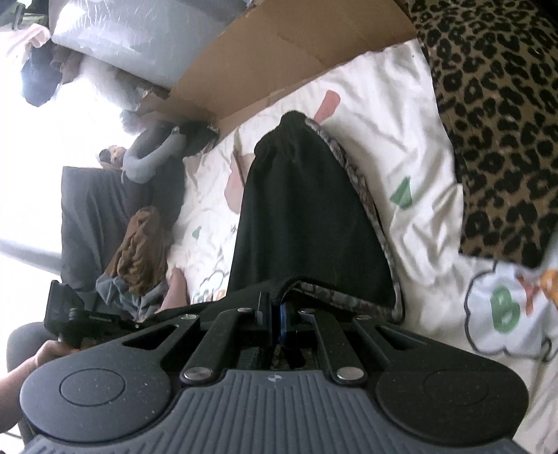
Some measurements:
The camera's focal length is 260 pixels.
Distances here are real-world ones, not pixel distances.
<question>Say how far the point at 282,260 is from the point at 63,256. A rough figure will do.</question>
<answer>My estimate is 41 inches.</answer>
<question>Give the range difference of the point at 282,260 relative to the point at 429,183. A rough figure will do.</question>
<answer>Roughly 5 inches farther from the camera.</answer>
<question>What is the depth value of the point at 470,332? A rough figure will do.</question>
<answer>Somewhere near 7 inches.</answer>
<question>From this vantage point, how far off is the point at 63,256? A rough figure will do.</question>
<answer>I'd estimate 33 inches.</answer>
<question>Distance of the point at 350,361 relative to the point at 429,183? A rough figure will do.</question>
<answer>10 inches</answer>
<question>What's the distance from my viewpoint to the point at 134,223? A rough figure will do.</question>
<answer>Its depth is about 30 inches.</answer>
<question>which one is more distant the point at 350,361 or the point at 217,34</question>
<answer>Looks like the point at 217,34.</answer>
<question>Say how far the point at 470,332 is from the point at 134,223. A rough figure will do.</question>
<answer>Around 35 inches, point to point.</answer>
